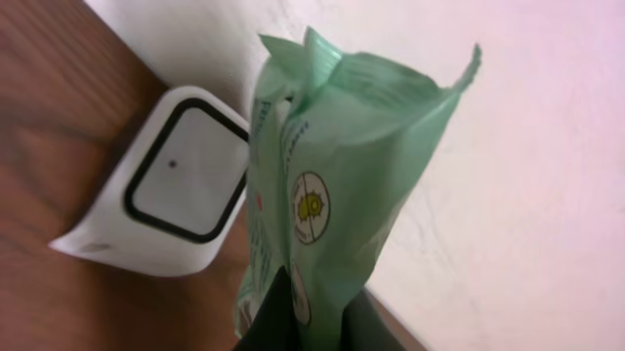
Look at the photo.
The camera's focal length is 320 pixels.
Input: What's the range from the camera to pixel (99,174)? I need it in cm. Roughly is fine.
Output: 23 cm.
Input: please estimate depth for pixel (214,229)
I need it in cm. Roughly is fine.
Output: 22 cm.
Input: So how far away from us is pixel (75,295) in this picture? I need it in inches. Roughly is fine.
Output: 8 in.
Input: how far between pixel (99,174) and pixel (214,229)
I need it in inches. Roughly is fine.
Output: 4 in.
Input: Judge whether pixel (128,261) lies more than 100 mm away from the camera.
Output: Yes.
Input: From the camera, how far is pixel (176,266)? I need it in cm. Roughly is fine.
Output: 21 cm.
